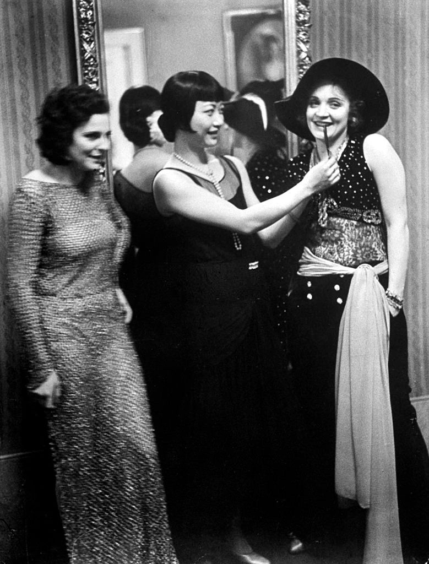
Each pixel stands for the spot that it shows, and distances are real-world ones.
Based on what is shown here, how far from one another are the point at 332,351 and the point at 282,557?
2.61 feet

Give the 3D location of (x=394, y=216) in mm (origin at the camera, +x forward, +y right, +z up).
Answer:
(2473, 663, 243)

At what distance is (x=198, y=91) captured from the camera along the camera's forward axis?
89.3 inches

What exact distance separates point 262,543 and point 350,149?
1482 millimetres

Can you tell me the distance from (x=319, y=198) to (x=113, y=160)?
29.3 inches

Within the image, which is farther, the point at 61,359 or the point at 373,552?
the point at 373,552

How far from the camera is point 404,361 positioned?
2578 millimetres

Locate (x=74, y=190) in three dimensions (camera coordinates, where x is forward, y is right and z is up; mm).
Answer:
(2119, -443, 290)

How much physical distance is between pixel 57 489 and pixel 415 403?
1395 mm

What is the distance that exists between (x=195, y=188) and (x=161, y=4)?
61 centimetres

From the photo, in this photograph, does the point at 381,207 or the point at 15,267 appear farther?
the point at 381,207

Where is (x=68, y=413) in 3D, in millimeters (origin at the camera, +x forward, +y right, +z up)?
(2152, -471, -424)

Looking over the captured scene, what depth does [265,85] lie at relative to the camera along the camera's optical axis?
233 centimetres

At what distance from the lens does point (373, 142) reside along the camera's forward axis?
2441mm

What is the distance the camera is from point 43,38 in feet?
7.02

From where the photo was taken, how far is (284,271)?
7.96 feet

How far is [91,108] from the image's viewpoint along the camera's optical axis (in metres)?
2.12

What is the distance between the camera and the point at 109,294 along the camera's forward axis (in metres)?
2.21

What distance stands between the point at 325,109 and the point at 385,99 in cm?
25

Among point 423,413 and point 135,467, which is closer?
point 135,467

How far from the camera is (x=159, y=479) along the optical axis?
7.55 feet
